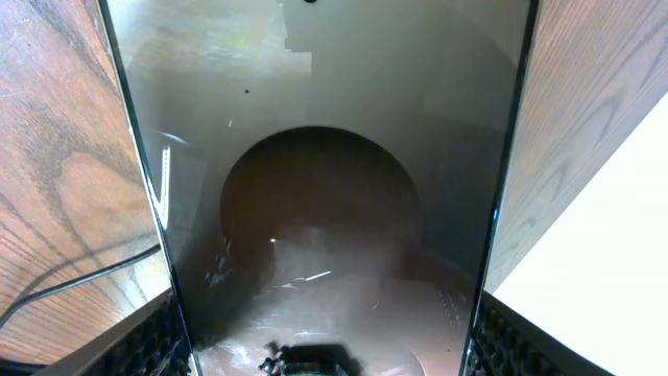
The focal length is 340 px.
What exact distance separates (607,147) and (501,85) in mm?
516

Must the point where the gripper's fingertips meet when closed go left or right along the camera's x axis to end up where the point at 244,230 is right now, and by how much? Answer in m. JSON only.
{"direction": "left", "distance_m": 0.021}

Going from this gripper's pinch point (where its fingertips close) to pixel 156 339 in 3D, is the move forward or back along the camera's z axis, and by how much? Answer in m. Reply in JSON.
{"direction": "back", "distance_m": 0.022}

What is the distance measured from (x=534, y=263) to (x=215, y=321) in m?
0.773

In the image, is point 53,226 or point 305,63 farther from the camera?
point 53,226

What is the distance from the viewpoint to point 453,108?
0.071 metres

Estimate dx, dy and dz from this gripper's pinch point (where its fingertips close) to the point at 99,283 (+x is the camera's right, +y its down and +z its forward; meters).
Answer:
(-0.193, 0.044, 0.179)

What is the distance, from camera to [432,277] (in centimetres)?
8.5

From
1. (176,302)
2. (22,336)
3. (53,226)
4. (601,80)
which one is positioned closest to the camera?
(176,302)

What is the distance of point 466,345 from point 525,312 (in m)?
0.851

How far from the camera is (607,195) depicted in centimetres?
51.2

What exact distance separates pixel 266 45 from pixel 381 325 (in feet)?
0.241

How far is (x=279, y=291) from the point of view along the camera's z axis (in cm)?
8.8

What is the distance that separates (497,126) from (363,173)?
1.17 inches

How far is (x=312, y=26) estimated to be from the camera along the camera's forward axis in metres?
0.067

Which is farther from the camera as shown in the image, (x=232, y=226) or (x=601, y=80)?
(x=601, y=80)

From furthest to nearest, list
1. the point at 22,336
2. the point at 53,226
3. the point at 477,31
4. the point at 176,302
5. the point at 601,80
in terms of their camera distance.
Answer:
the point at 601,80
the point at 22,336
the point at 53,226
the point at 176,302
the point at 477,31

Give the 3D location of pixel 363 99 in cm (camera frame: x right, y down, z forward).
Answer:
(0.6, -1.9, 7.2)

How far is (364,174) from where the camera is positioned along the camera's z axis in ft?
0.254

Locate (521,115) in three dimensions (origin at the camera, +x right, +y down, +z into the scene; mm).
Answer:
(174, -68, 316)

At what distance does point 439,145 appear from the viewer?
74mm

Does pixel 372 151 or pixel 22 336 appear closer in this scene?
pixel 372 151

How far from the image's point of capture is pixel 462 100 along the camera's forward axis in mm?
70

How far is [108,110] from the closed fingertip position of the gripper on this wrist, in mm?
159

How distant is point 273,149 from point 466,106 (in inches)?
1.65

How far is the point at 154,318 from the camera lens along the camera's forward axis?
0.075 m

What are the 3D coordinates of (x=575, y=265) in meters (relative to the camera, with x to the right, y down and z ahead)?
(0.434, 0.141, 0.610)
